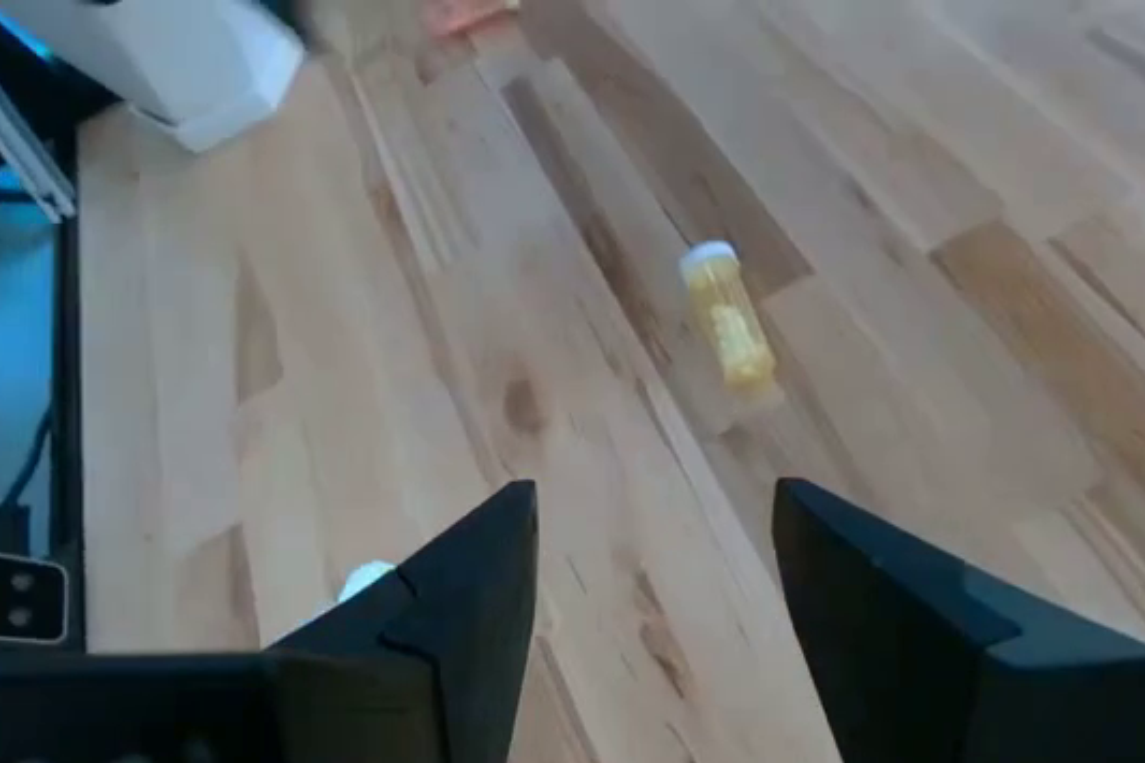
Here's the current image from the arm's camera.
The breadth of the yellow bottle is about 2.4 cm.
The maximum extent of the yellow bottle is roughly 7.2 cm.
